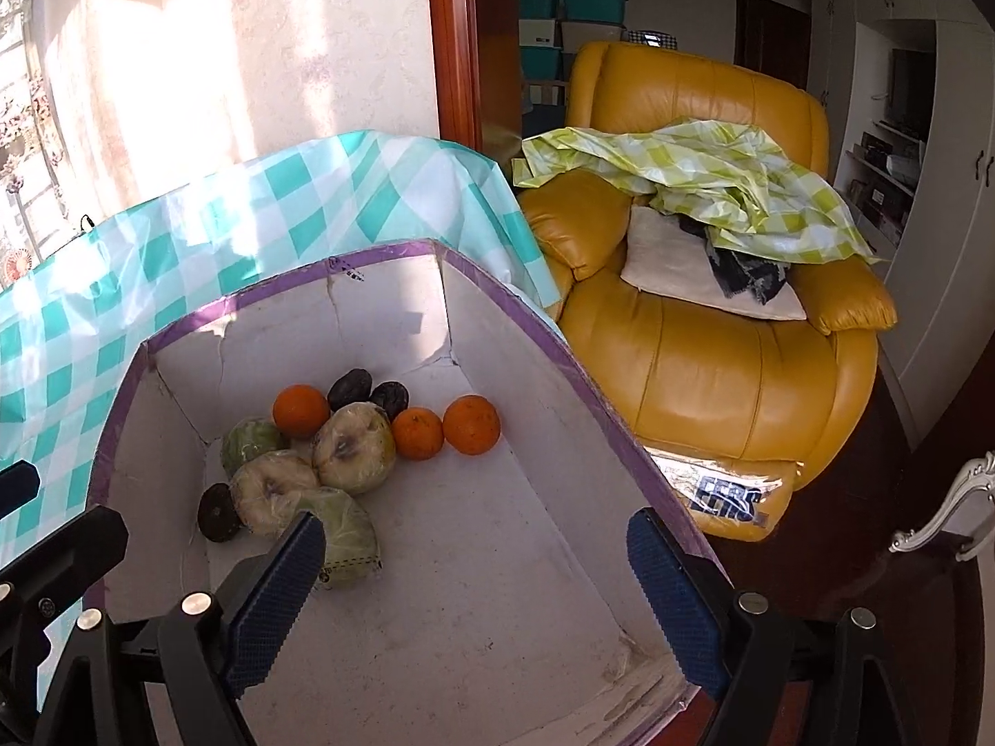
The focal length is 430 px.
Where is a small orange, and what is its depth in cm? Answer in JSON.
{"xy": [469, 423], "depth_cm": 28.0}
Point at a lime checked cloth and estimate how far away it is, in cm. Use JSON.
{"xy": [715, 172], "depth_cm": 73.1}
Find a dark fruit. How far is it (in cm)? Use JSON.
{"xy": [217, 517], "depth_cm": 24.4}
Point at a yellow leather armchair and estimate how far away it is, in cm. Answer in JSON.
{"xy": [757, 398], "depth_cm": 67.7}
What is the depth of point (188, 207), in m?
0.445
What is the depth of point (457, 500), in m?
0.276
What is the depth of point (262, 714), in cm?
17.5
